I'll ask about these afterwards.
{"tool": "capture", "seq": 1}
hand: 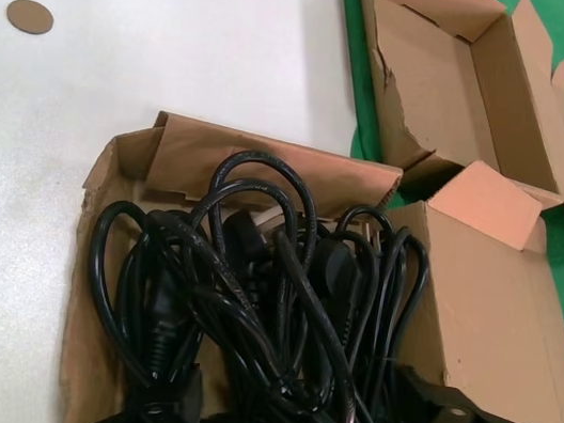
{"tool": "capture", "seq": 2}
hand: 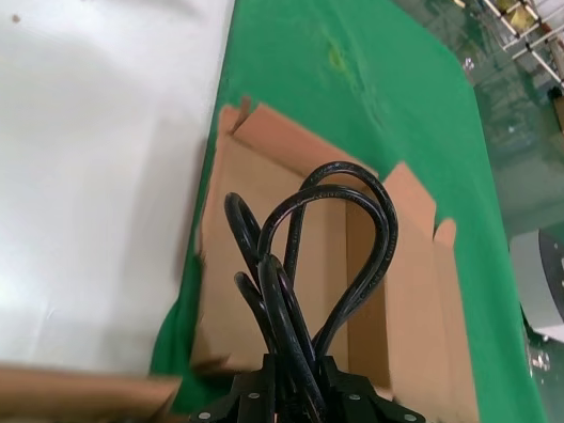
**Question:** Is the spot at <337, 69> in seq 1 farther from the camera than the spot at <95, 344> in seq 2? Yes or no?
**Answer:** yes

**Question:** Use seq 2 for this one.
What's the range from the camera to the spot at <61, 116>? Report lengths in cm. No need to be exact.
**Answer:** 34 centimeters

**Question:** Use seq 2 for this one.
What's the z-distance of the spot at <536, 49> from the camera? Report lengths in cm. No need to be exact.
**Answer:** 436 centimeters

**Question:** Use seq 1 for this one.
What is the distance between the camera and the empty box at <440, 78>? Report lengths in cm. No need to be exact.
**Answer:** 46 centimeters

